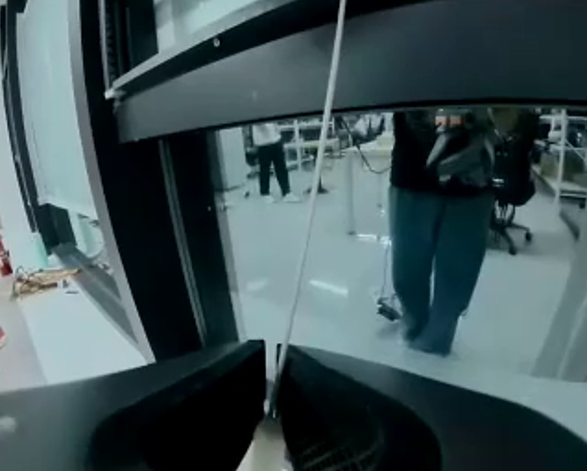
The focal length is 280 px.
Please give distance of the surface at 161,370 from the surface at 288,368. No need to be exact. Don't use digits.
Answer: Five centimetres
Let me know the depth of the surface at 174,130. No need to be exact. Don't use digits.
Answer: Thirty-three centimetres
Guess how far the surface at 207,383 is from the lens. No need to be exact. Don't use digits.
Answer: Eight centimetres
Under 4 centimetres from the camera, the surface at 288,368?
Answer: No
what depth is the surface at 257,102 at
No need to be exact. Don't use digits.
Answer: Twenty-five centimetres
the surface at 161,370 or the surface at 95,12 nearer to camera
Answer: The surface at 161,370
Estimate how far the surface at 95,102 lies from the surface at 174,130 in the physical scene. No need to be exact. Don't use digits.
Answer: Twenty-three centimetres
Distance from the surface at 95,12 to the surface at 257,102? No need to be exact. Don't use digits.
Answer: Forty-five centimetres
